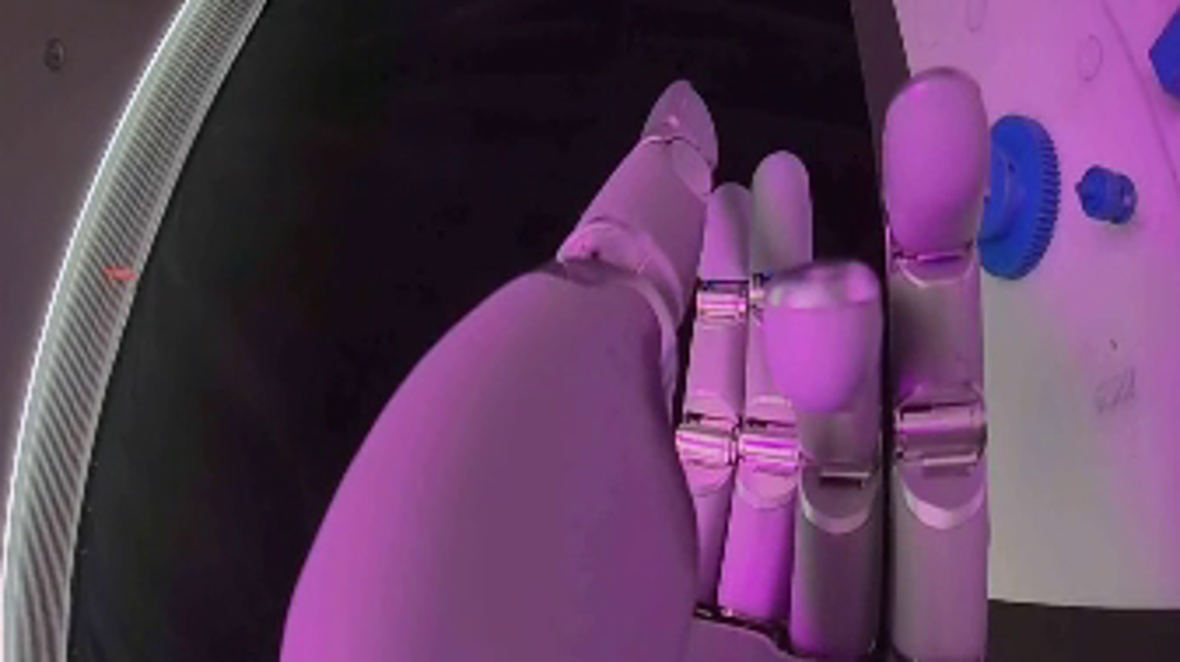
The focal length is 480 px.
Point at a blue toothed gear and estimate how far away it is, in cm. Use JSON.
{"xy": [1024, 187], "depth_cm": 15.6}
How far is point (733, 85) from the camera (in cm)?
77.5
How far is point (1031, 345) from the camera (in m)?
0.169
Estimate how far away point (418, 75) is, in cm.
94.4
